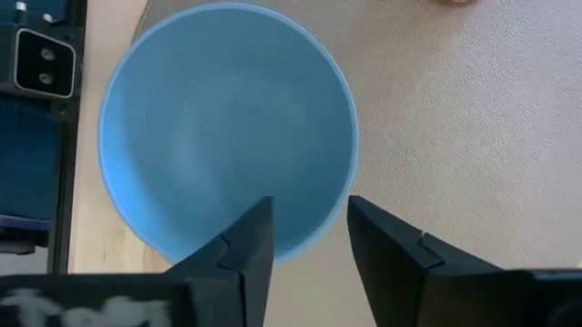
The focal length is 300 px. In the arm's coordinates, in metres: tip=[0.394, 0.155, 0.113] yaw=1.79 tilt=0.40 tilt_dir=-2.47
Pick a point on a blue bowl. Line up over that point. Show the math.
Blue bowl: pixel (227, 127)
Going straight down, the gripper lands at: (327, 194)
Offset right in the image: about -0.071 m
Offset up in the image: about 0.043 m
Image right, in the arm's axes = (cos(yaw), sin(yaw)) = (cos(1.79), sin(1.79)) = (-0.217, 0.976)
Image up, in the arm's axes = (-sin(yaw), cos(yaw)) = (-0.976, -0.217)
Move = offset right * image right + offset up * image up = -0.071 * (-0.217, 0.976) + 0.043 * (-0.976, -0.217) = (-0.027, -0.079) m
Goal = tip + move = (0.394, 0.155) + (-0.027, -0.079) = (0.367, 0.076) m
Length of the move = sqrt((-0.027)^2 + (-0.079)^2) = 0.083 m
Lined up before moving (within 0.02 m)? 0.083 >= 0.02, so no
